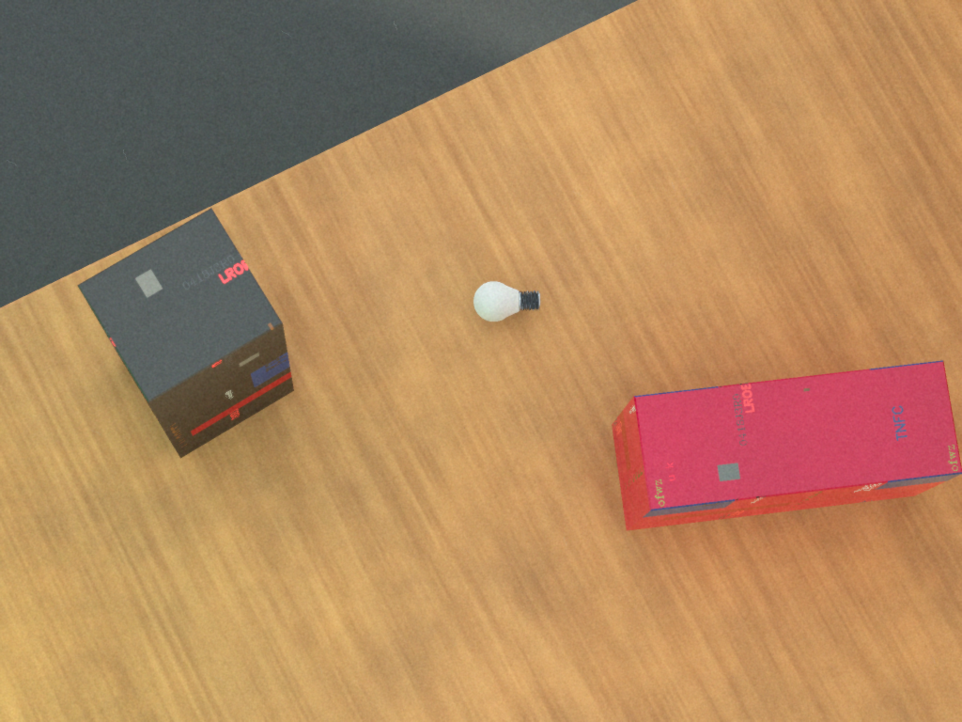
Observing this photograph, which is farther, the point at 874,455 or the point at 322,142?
the point at 322,142

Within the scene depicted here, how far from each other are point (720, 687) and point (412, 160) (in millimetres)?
345

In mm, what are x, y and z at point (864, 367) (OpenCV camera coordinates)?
(220, 3, 1190)

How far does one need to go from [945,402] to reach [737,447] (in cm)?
11.3

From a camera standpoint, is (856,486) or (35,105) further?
(35,105)

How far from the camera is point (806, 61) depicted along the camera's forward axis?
4.010 ft

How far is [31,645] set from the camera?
3.716ft

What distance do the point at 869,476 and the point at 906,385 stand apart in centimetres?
5.2

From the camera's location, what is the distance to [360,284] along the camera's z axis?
118.1cm

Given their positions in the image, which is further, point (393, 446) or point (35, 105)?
point (35, 105)

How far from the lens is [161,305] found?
0.983m

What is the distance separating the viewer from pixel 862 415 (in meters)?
1.085

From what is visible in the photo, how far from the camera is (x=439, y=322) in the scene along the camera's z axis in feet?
3.871

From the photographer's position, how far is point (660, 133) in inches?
47.58

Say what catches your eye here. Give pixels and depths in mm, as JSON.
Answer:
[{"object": "bulb", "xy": [503, 301], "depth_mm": 1162}]

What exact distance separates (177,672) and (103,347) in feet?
0.610

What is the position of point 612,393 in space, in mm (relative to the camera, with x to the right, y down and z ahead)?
(75, 18, 1178)

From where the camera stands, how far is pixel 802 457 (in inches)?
42.49
